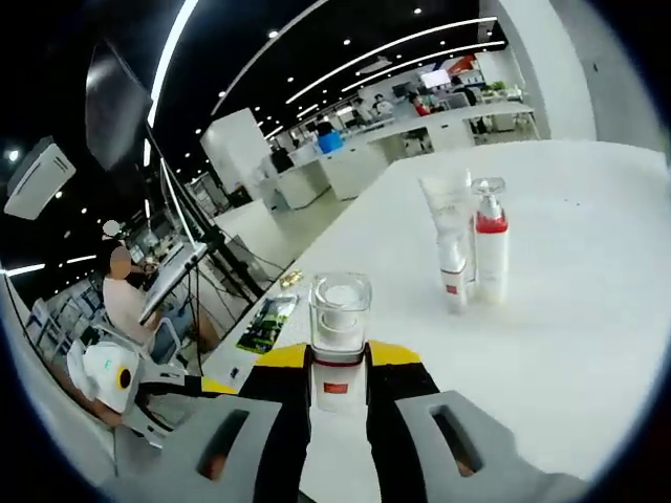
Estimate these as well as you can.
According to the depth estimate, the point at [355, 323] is 0.093 m from the camera.
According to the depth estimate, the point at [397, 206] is 0.615 m from the camera.
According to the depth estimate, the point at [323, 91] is 5.043 m from the camera.
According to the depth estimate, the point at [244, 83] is 3.056 m from the camera.
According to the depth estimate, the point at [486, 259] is 0.208 m from the camera.
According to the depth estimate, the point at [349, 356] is 0.099 m from the camera.
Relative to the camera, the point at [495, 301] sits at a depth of 0.239 m.
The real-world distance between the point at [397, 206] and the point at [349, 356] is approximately 0.568 m.
